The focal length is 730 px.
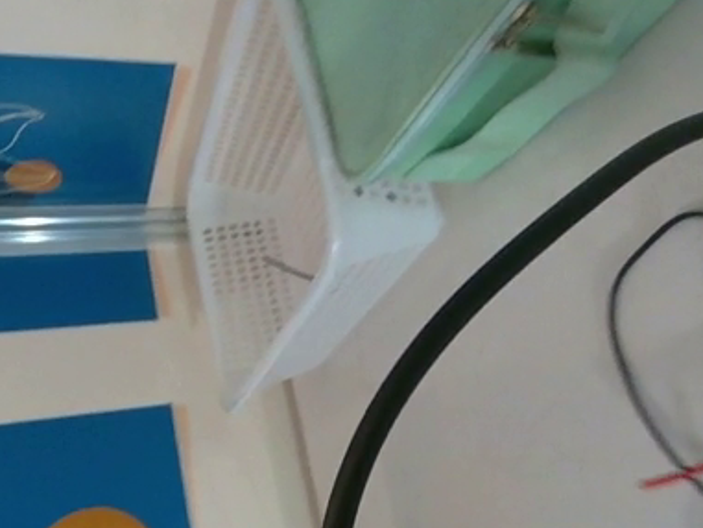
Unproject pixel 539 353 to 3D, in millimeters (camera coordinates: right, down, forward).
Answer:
(111, 53, 431)

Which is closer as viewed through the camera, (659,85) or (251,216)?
(659,85)

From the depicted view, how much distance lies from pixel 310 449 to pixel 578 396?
1.449 feet

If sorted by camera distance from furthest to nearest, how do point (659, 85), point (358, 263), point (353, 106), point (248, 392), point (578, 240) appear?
1. point (248, 392)
2. point (358, 263)
3. point (353, 106)
4. point (578, 240)
5. point (659, 85)

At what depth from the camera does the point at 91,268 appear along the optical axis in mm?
880

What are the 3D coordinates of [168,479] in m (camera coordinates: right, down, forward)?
(-0.207, 0.243, 0.794)

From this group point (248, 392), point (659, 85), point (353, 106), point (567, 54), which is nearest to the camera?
point (567, 54)

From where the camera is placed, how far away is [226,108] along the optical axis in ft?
2.21

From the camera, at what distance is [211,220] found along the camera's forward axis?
785mm

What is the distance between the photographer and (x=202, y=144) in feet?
2.37

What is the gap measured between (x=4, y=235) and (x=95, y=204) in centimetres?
11.1

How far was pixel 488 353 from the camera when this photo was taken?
0.48 m

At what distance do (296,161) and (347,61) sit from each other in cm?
30.3

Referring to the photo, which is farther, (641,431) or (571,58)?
(641,431)

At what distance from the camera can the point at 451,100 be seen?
36.0 cm

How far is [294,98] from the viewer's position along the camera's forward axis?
2.193 ft

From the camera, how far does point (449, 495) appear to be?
526 mm

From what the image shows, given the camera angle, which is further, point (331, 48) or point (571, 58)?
point (331, 48)

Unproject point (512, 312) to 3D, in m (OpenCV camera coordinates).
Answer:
(0.099, 0.031, 0.454)

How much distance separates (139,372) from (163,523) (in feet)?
0.59

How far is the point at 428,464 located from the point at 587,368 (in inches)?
7.70

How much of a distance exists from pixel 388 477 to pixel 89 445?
0.37 metres

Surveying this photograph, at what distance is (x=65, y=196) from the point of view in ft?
2.80
